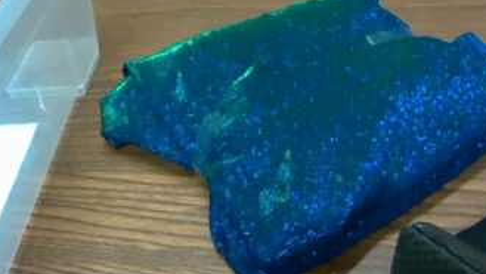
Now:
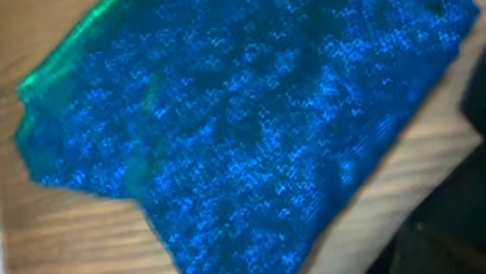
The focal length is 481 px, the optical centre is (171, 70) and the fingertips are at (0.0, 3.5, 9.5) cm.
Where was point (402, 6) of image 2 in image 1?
[471, 65]
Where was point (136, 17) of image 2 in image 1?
[248, 34]
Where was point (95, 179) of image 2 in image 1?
[163, 140]
